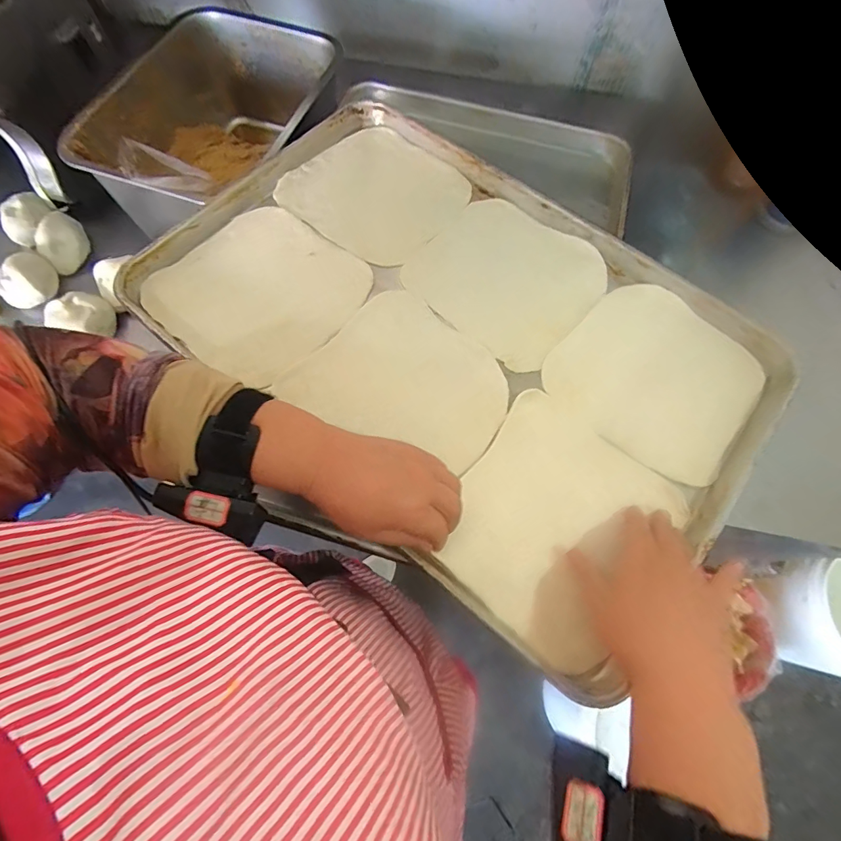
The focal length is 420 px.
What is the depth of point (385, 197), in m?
0.49
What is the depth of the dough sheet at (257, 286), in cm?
45.8
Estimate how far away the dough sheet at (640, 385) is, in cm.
43.8
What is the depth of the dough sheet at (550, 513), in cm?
37.3
